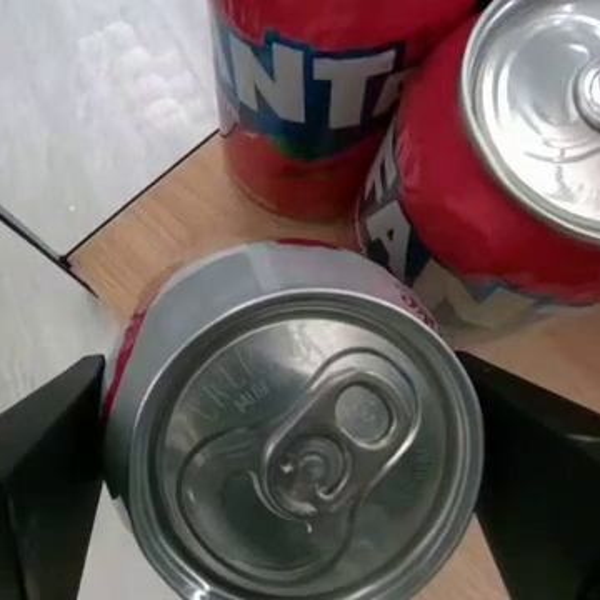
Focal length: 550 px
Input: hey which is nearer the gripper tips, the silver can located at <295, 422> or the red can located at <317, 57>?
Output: The silver can
